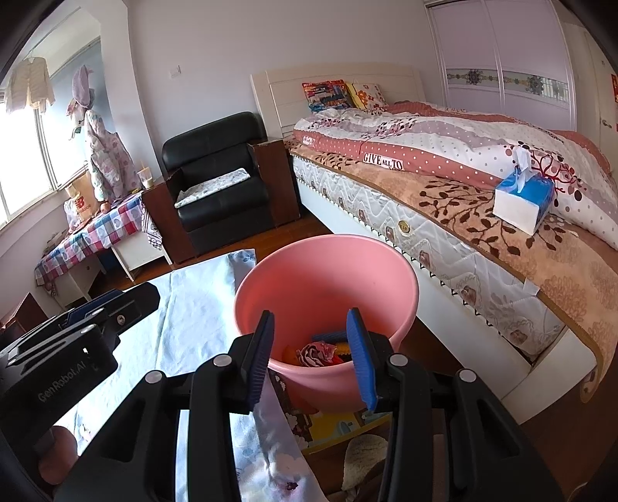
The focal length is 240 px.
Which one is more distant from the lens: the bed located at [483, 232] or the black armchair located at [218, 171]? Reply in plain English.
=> As for the bed located at [483, 232] and the black armchair located at [218, 171], the farther away is the black armchair.
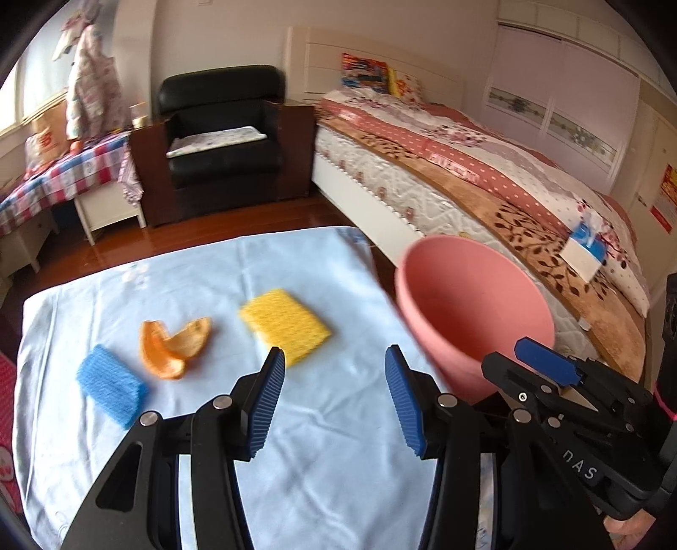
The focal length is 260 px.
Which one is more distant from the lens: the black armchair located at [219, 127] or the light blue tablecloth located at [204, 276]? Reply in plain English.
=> As for the black armchair located at [219, 127] and the light blue tablecloth located at [204, 276], the farther away is the black armchair.
